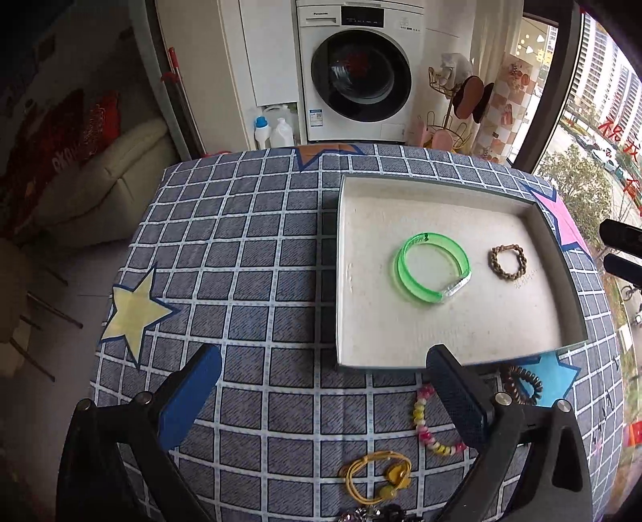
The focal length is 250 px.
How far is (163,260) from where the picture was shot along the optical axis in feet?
0.854

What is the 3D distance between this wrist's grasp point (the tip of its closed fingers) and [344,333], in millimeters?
82

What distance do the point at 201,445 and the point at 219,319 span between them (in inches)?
4.81

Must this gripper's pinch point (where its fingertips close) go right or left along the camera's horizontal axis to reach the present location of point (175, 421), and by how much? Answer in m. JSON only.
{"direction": "left", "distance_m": 0.049}

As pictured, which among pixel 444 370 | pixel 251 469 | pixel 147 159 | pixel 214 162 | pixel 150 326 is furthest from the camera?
pixel 147 159

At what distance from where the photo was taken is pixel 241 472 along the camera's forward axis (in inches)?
5.83

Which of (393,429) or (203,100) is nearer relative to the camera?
(393,429)

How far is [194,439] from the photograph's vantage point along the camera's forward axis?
16.1 cm

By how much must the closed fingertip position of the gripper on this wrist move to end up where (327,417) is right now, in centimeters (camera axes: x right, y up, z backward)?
(0.3, -7.9, -4.4)

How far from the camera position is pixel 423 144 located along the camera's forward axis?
111.8 cm

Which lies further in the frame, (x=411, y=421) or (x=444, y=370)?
(x=411, y=421)

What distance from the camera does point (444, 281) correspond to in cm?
22.8

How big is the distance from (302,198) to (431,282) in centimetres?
18.2

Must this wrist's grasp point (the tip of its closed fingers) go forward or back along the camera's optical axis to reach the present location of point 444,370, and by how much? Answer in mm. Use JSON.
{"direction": "back", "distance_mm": 47}

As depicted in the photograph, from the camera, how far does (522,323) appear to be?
19.8 cm

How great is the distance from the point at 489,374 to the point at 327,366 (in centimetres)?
15.4

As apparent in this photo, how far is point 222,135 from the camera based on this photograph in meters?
0.920

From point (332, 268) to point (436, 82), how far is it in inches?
49.03

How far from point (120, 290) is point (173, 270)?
8.9 centimetres

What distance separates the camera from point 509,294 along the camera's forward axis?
21.5 cm

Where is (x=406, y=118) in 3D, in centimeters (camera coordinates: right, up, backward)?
(46.2, 87.1, -112.6)

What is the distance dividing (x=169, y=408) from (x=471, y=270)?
0.275 meters

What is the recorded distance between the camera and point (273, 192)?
308mm

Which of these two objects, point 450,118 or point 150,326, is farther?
point 450,118

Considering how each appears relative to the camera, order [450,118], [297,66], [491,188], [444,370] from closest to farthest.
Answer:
[444,370] < [491,188] < [297,66] < [450,118]

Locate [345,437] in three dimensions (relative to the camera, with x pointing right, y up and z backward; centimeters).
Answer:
(1.7, -12.9, -16.5)

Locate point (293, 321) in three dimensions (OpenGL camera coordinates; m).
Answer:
(-0.027, -0.042, -0.218)
